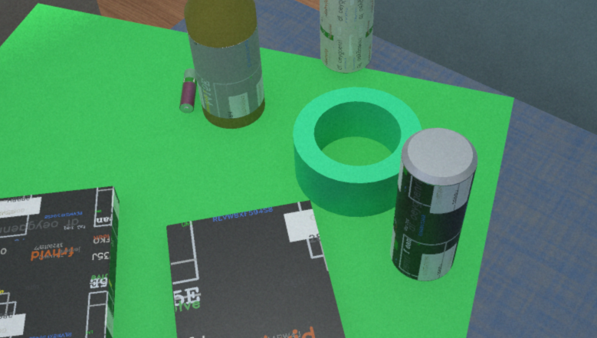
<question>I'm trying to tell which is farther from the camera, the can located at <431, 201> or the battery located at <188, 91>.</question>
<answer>battery</answer>
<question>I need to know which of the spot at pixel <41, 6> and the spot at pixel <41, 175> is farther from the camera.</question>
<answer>spot at pixel <41, 6></answer>
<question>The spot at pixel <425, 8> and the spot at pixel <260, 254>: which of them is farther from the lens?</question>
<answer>spot at pixel <425, 8></answer>
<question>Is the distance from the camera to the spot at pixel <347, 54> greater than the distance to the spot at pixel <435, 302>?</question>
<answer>Yes</answer>
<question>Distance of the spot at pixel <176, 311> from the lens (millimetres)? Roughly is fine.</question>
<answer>571</answer>
